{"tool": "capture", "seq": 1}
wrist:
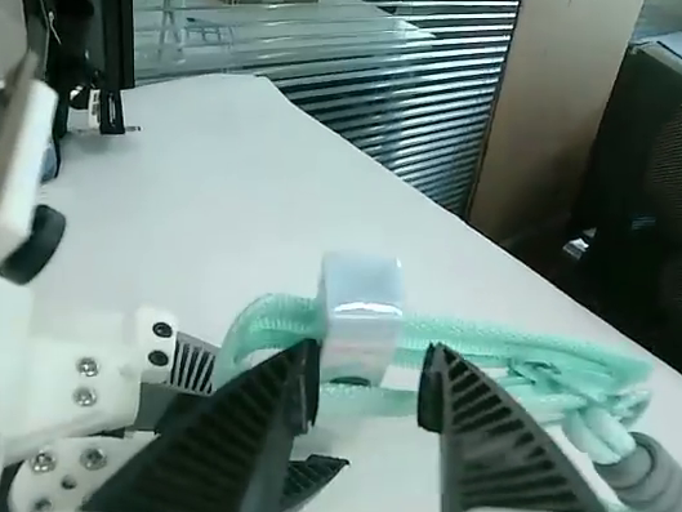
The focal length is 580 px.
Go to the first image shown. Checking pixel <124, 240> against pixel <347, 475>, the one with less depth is pixel <347, 475>.
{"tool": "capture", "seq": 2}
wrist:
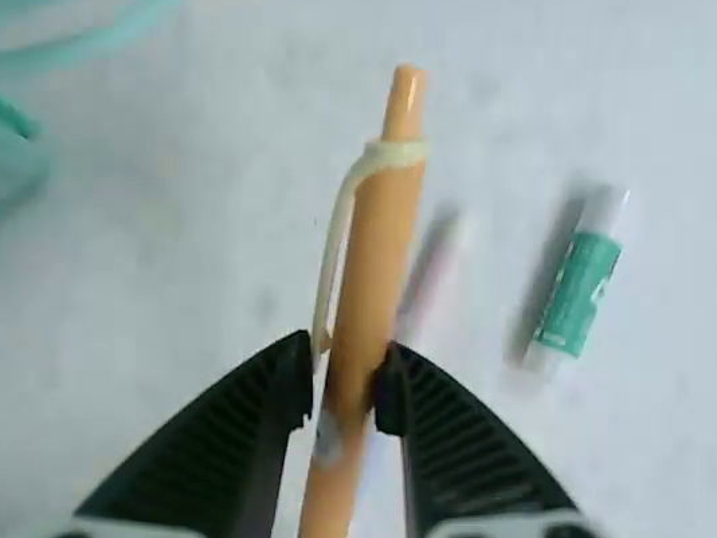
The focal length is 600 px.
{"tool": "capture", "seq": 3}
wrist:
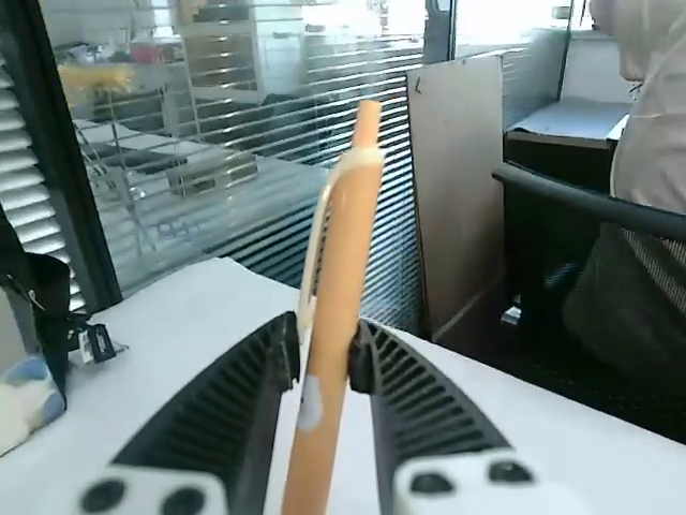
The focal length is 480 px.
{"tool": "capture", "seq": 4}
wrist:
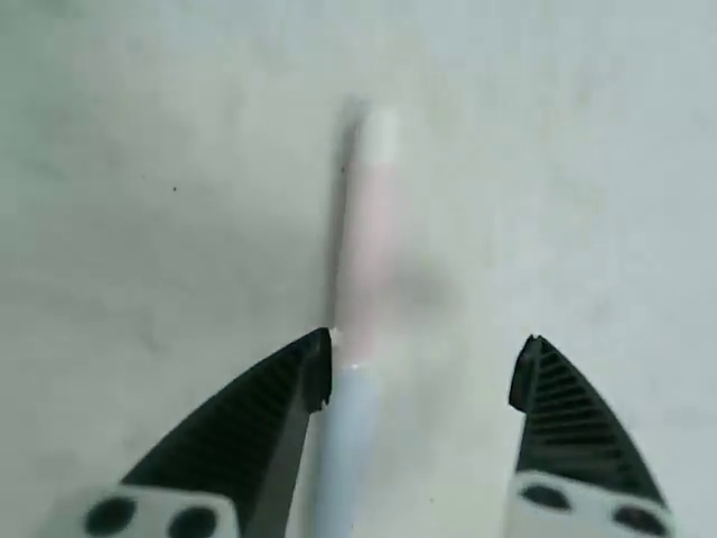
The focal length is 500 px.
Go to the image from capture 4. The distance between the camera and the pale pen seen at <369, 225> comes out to fifteen centimetres.
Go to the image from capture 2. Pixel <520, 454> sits nine centimetres from the camera.
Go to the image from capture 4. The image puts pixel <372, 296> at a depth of fifteen centimetres.
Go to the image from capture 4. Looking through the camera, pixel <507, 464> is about sixteen centimetres away.
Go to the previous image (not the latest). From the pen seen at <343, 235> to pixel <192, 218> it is sixty-three centimetres.
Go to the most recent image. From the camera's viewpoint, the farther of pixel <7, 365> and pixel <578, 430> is pixel <7, 365>.
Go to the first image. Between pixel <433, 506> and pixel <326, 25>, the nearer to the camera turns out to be pixel <433, 506>.
